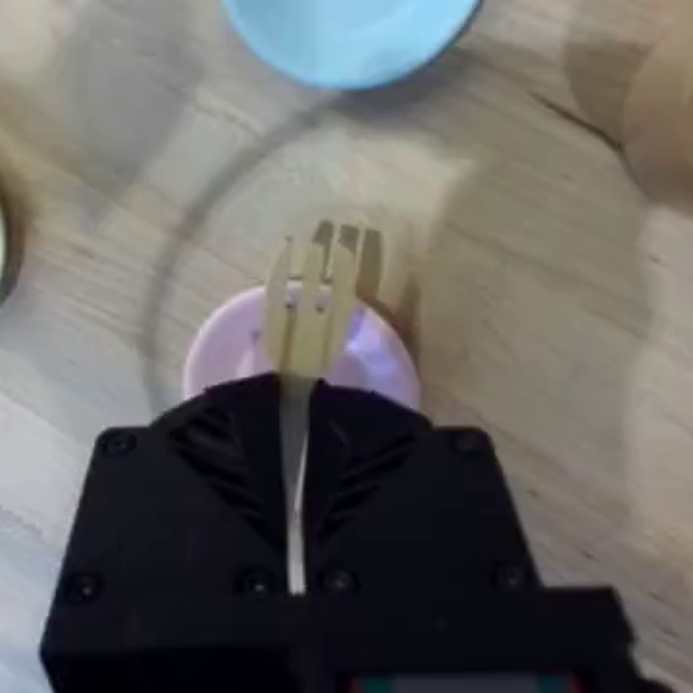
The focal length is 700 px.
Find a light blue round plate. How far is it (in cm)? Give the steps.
Pixel: (345, 45)
Endpoints: (247, 44), (451, 44)
Size in pixels = 451 - 247 = 204 px
Physical size ≈ 5.9 cm
Depth = focal length · physical size / size in pixels = 700 · 5.9 / 204 = 20.2 cm
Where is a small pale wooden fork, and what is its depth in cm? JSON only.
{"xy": [307, 326], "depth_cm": 20.3}
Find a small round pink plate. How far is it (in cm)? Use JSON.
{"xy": [376, 368], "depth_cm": 22.4}
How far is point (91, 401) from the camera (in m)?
0.263
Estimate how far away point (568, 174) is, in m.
0.207
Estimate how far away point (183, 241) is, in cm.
23.9
